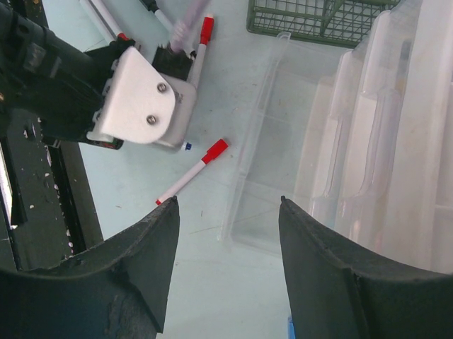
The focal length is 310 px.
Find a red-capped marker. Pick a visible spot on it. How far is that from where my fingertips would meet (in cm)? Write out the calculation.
Where the fingertips would meet: pixel (228, 204), depth ≈ 14.9 cm
Red-capped marker: pixel (217, 148), depth ≈ 35.3 cm
Ahead = object depth − fingertip depth = 35.3 − 14.9 = 20.4 cm
Right of the fingertips ≈ -1.5 cm
Down from the fingertips ≈ -4.1 cm
Distance = √(ahead² + right² + down²) = √(20.4² + (-1.5)² + (-4.1)²) = 20.9 cm
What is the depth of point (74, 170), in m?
0.35
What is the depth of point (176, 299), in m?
0.34
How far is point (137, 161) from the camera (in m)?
0.35
